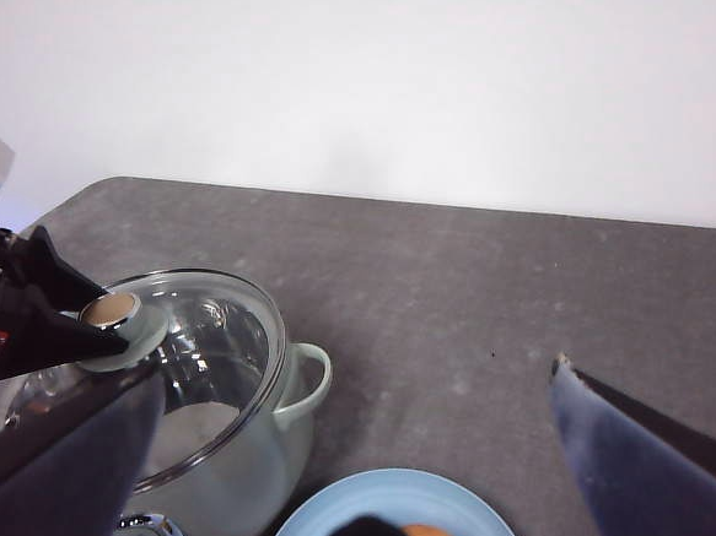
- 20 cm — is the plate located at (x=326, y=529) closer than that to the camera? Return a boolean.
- False
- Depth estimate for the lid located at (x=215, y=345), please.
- 52.2 cm
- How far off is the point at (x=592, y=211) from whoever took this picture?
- 75.8 cm
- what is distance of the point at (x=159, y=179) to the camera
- 102.6 cm
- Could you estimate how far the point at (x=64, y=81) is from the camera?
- 95.9 cm
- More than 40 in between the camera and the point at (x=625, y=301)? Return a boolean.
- False
